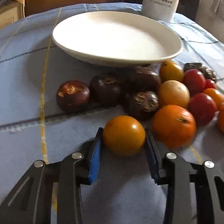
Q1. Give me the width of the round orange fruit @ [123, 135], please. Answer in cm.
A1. Close to 3 cm.

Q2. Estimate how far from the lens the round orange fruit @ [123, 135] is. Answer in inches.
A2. 4 in from the camera.

